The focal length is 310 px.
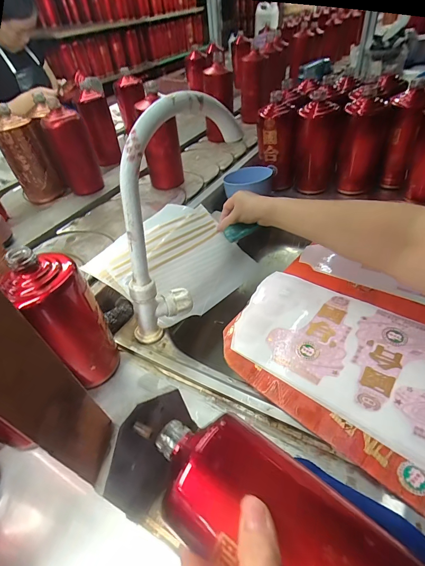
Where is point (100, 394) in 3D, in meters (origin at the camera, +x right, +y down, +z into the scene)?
(-0.146, 0.145, 0.400)

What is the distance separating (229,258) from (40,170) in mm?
441

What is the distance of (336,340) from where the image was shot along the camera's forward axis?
1.299 ft

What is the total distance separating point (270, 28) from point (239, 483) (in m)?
0.682

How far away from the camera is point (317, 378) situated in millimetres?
364

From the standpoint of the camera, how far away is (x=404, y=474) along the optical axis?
28.2 cm

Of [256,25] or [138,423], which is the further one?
[256,25]

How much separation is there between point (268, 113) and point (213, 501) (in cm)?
60.9

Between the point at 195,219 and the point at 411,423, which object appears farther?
the point at 195,219

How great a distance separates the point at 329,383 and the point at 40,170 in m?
0.677

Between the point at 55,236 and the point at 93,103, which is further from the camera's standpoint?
the point at 93,103

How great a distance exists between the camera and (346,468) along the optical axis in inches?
11.92

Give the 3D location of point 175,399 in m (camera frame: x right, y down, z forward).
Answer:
(-0.035, 0.113, 0.296)

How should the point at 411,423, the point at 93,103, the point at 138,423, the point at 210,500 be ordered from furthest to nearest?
the point at 93,103
the point at 411,423
the point at 138,423
the point at 210,500

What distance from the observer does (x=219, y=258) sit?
59.2 centimetres

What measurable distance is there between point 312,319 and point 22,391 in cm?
35.4

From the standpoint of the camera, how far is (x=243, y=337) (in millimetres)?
422

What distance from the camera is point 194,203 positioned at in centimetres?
66.8

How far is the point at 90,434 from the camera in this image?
0.718ft

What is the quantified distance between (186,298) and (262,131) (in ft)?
1.280

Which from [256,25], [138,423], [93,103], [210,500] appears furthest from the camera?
[93,103]

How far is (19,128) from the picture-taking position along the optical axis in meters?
0.584

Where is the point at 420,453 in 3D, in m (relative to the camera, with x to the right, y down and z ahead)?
(0.198, 0.162, 0.292)
